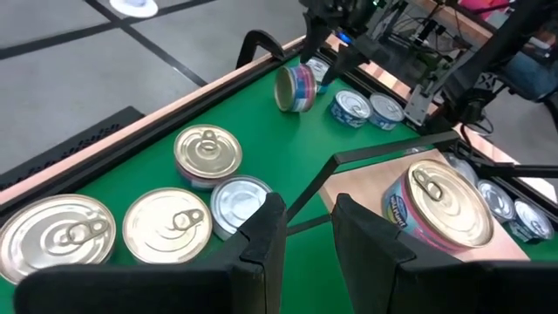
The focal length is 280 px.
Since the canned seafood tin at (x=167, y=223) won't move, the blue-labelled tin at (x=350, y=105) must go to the left in the image to meet it.
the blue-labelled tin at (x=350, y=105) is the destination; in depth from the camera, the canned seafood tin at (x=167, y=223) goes farther
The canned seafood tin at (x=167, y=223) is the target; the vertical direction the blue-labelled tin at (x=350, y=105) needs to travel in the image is down.
